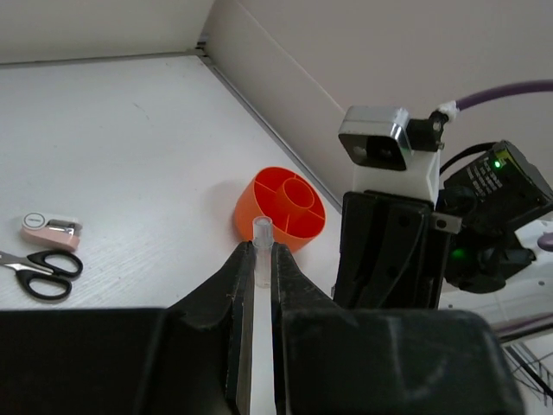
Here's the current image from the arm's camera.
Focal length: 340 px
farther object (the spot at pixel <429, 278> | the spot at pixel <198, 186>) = spot at pixel <198, 186>
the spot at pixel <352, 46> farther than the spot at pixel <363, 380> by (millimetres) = 684
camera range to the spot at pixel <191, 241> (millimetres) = 541
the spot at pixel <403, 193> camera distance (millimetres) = 228
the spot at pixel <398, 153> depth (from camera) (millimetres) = 209
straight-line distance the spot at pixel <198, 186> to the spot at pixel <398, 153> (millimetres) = 460
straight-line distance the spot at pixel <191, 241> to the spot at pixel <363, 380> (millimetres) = 533
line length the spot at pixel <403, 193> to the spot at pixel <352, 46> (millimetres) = 597
